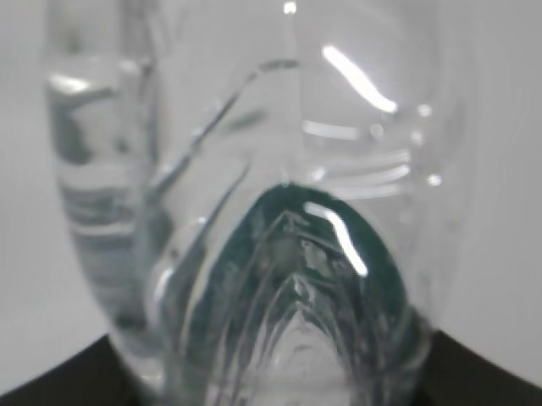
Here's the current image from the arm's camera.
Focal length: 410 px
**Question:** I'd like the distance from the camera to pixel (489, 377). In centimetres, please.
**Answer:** It's roughly 6.5 centimetres from the lens.

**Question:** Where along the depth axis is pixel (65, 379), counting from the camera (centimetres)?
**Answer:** I'd say 6.5 centimetres.

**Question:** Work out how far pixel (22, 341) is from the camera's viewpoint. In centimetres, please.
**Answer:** Its depth is about 28.6 centimetres.

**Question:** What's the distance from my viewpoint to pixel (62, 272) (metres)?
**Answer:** It's roughly 0.319 metres from the lens.

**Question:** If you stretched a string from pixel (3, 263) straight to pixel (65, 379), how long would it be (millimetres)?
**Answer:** I get 245 millimetres.

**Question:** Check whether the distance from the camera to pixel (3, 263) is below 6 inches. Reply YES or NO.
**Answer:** NO

